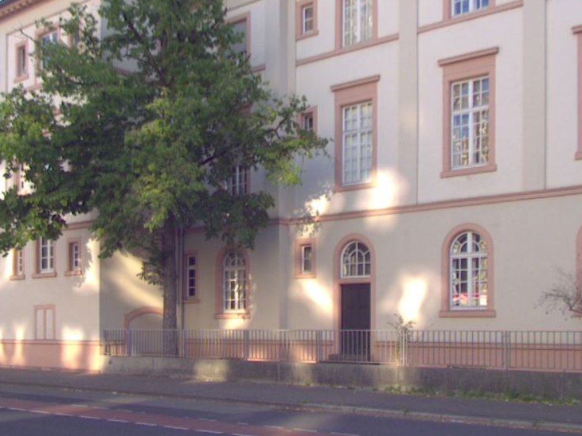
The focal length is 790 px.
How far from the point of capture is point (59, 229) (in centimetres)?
2338

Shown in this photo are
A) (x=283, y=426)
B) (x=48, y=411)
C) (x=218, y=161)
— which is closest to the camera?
(x=283, y=426)

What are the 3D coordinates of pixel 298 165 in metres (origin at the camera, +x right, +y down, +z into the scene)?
(0.17, -1.60, 25.81)

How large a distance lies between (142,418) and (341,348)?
37.3 ft

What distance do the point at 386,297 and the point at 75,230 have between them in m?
10.2

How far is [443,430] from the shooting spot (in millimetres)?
12726

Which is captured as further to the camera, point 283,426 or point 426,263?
point 426,263

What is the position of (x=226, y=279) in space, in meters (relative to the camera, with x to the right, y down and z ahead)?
(-2.22, 2.05, 26.98)

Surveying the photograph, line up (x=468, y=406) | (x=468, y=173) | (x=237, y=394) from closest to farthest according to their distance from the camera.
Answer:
(x=468, y=406), (x=237, y=394), (x=468, y=173)

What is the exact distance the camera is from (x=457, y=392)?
17.3 metres

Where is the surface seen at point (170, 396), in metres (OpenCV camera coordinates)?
(-2.83, 4.06, 18.15)

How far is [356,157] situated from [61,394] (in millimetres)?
11186

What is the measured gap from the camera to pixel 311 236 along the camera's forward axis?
82.3 ft

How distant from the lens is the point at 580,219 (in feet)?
67.0

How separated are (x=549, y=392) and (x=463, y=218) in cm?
692

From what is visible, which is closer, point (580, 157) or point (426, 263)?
point (580, 157)

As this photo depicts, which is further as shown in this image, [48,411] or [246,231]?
[246,231]

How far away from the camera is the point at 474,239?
22.3m

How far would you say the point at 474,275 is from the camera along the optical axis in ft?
73.1

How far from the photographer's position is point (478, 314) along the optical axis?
2158 centimetres

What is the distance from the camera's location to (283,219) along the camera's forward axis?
2556 cm

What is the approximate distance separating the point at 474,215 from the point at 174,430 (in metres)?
12.6

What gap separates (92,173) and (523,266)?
12093 millimetres
